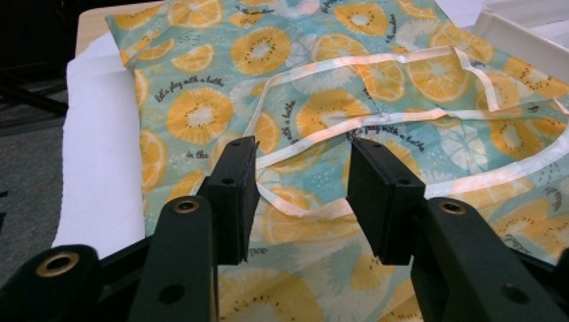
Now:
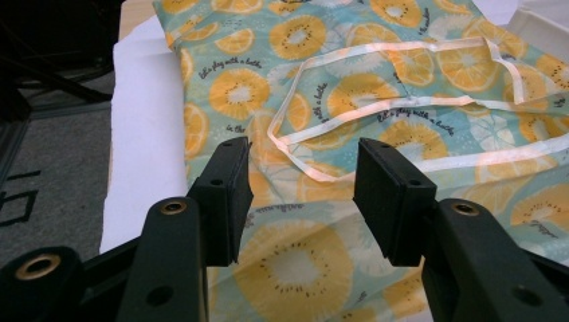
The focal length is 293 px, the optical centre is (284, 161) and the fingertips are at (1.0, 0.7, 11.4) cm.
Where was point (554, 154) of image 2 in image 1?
[530, 176]
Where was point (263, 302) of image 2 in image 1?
out of view
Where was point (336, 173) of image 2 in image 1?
[305, 200]
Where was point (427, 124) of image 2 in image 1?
[397, 140]
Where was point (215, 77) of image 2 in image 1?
[173, 99]
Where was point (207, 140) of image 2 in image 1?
[165, 169]
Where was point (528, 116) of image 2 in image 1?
[499, 122]
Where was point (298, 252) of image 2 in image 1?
[261, 306]
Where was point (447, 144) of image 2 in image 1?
[418, 161]
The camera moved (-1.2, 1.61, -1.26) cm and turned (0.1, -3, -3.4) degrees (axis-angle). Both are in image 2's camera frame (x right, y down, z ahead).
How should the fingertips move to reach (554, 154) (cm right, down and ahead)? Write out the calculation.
Match in image 1: (530, 176)
Lens distortion: small
With the camera's turn undone = (530, 176) rotated by (-0.1, 3, 3.4) degrees = (556, 193)
Shift in y = 193 - 154 = 39 px
Pixels from centre = 193 - 161 = 32 px
Depth = (focal length · move down - pixels from centre · move ahead) / shift = (293 · 1.61 - 32 · (-1.26)) / 39 = (471.73 - (-40.32)) / 39 = 512.05 / 39 = 13.1 cm
Right of the camera ≈ 12.3 cm
Down from the camera ≈ -0.3 cm
Offset = (right, down, depth) - fingertips = (12.3, -0.3, 13.1) - (1.0, 0.7, 11.4) = (11.3, -1.0, 1.7) cm
Between the fingers? no
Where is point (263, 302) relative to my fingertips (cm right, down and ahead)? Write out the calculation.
Match in image 1: out of view, so can't triangulate
Estimated depth ≈ 12.4 cm
Right of the camera = (x - centre x) · depth / focal length = (263 - 284) · 12.4 / 293 = -0.9 cm
Down from the camera = (y - centre y) · depth / focal length = (302 - 161) · 12.4 / 293 = 6.0 cm
Offset = (right, down, depth) - fingertips = (-0.9, 6.0, 12.4) - (1.0, 0.7, 11.4) = (-1.9, 5.3, 1.0) cm
Between the fingers? no
